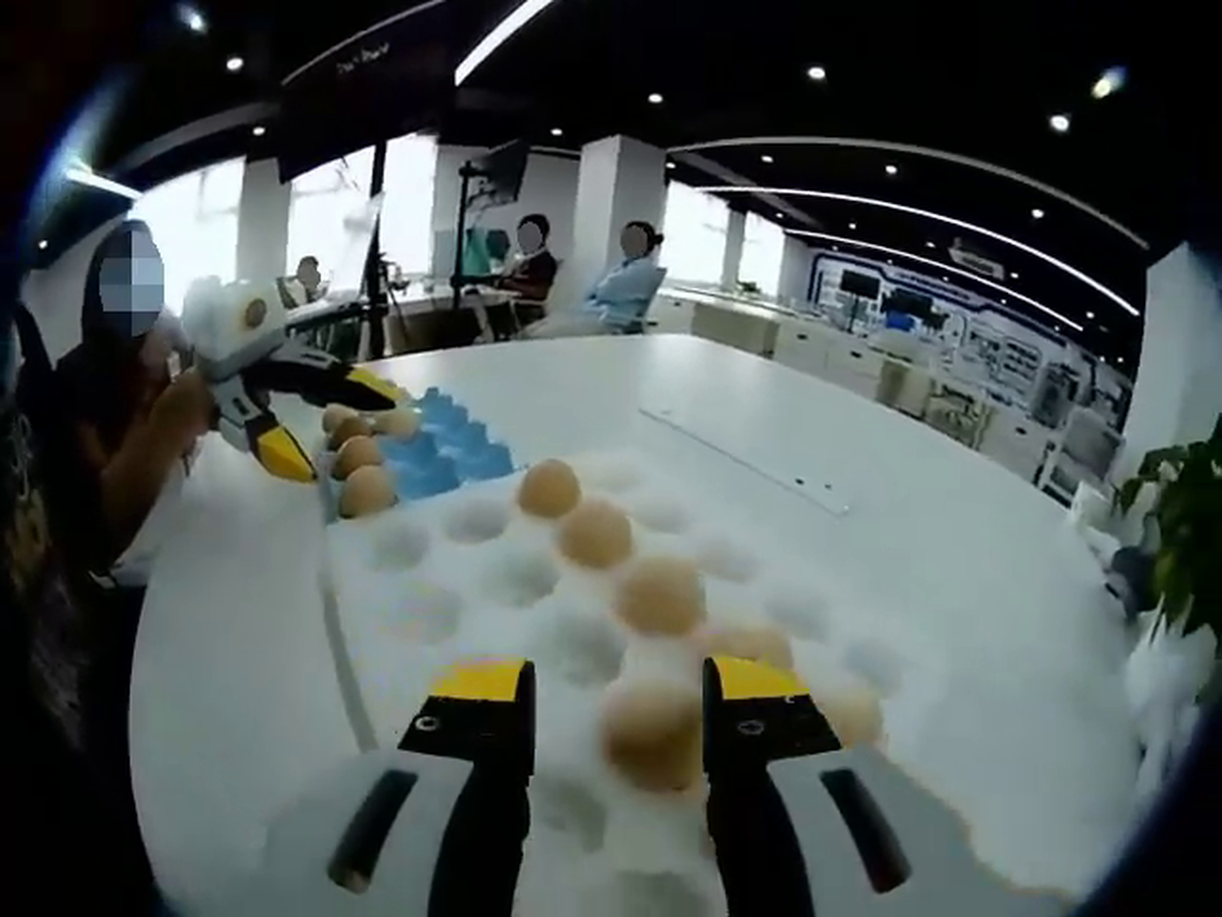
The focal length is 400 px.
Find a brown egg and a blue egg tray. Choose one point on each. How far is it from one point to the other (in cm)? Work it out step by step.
Brown egg: at (659, 600), depth ≈ 17.3 cm
Blue egg tray: at (451, 453), depth ≈ 28.8 cm
Offset across the image ≈ 16.2 cm
Depth offset = 28.8 − 17.3 = 11.5 cm
Distance = √(offset across the image² + depth offset²) = √(16.2² + 11.5²) = 19.9 cm
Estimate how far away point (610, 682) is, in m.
0.148
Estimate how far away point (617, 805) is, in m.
0.102
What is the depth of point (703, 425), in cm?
49.7
